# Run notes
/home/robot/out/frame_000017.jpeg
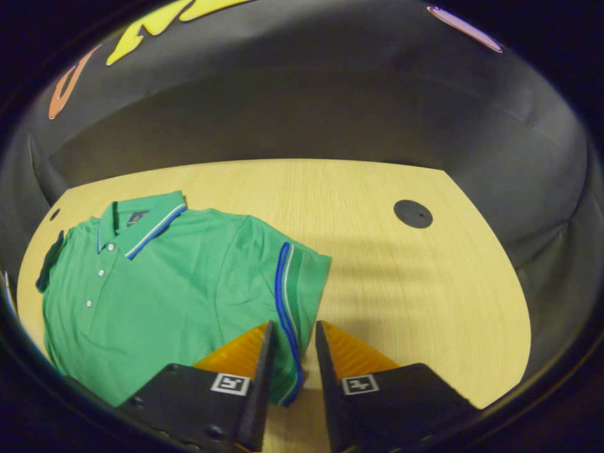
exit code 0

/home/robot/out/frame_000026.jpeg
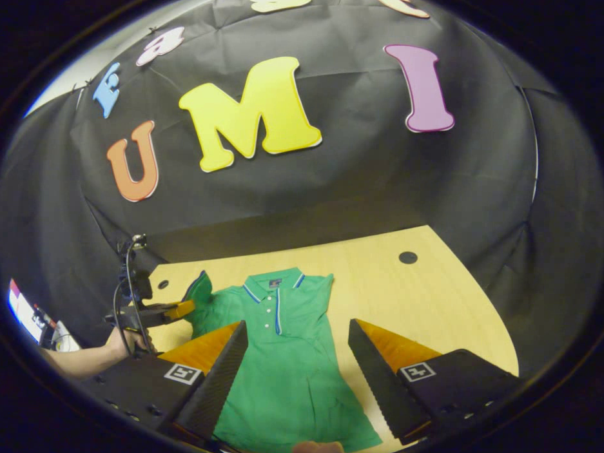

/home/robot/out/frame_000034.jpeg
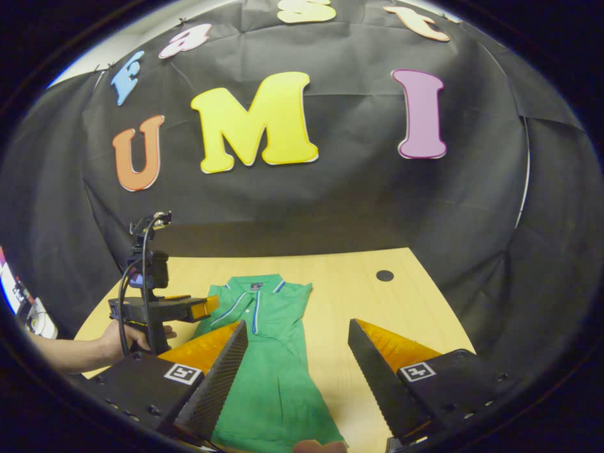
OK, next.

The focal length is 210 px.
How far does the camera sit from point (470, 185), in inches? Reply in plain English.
The distance from the camera to point (470, 185) comes out to 19.2 inches.
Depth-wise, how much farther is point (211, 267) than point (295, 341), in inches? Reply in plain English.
Taking point (295, 341) as the reference, point (211, 267) is farther away by 11.0 inches.
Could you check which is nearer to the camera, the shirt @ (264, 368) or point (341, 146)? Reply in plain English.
Of the shirt @ (264, 368) and point (341, 146), the one in front from the camera's view is the shirt @ (264, 368).
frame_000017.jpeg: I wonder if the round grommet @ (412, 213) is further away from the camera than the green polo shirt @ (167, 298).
yes
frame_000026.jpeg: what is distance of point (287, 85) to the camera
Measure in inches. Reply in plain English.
Point (287, 85) sits 15.4 inches from the camera.
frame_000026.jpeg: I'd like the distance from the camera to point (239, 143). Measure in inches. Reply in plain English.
The camera is separated from point (239, 143) by 19.0 inches.
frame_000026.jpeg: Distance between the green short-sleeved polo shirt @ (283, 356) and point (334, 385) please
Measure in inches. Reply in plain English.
The straight-line distance between the green short-sleeved polo shirt @ (283, 356) and point (334, 385) is 5.0 inches.
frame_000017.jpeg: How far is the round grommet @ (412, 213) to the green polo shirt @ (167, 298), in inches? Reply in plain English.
A string stretched from the round grommet @ (412, 213) to the green polo shirt @ (167, 298) would measure 11.4 inches.
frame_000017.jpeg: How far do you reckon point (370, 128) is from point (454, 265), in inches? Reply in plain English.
The distance of point (370, 128) from point (454, 265) is about 9.7 inches.
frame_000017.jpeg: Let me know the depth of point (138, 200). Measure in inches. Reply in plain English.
Looking through the camera, point (138, 200) is about 9.8 inches away.
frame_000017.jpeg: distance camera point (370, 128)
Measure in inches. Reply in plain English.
The camera sees point (370, 128) at a depth of 10.8 inches.
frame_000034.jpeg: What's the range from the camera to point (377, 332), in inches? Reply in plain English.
The distance from the camera to point (377, 332) comes out to 4.4 inches.
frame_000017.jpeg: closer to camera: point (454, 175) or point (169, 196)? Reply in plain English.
Checking point (454, 175) against point (169, 196), the one with less depth is point (169, 196).
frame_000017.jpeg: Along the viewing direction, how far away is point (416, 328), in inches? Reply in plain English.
The range from the camera to point (416, 328) is 5.1 inches.
